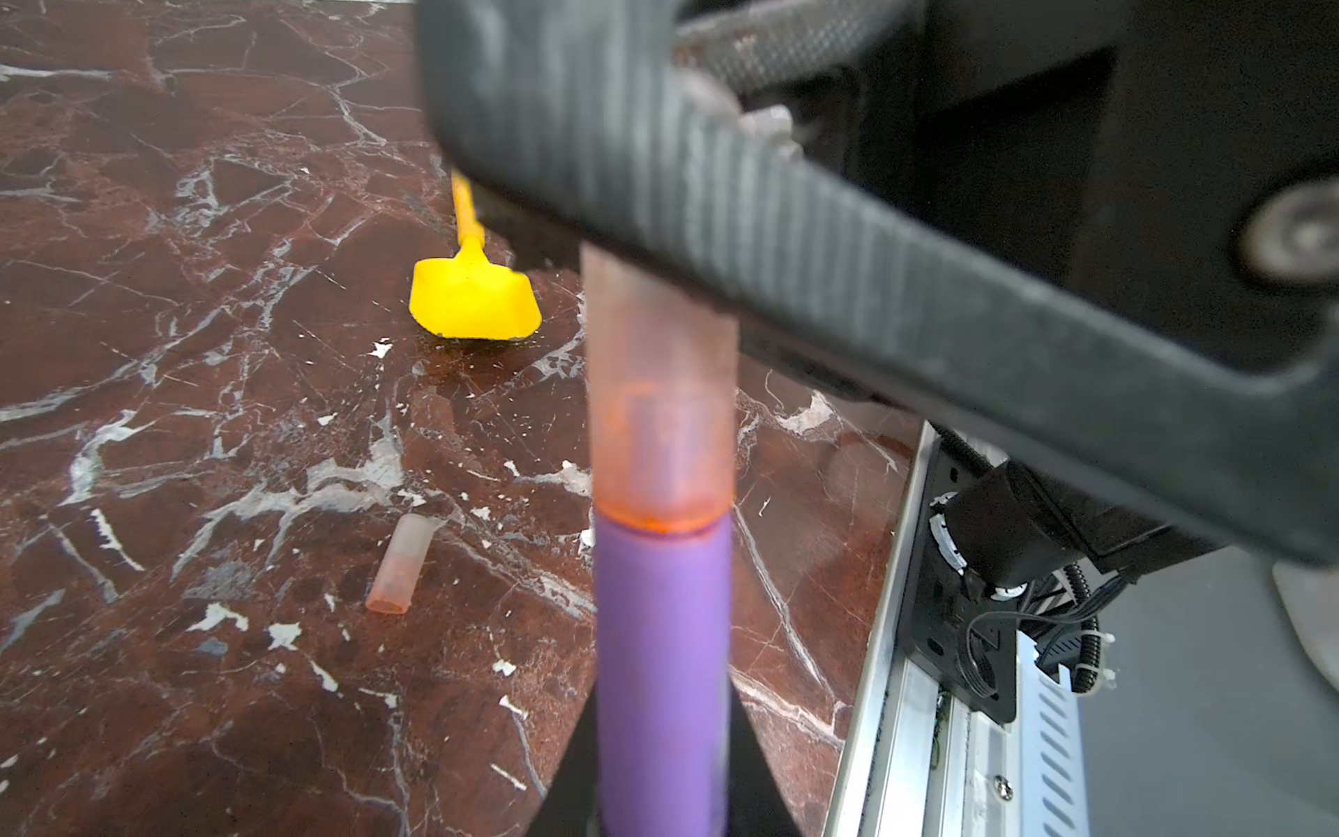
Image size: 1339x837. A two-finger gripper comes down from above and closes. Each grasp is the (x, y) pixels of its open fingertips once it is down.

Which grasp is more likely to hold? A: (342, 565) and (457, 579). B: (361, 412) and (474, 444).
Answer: A

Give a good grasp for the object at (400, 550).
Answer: [[358, 554], [451, 568]]

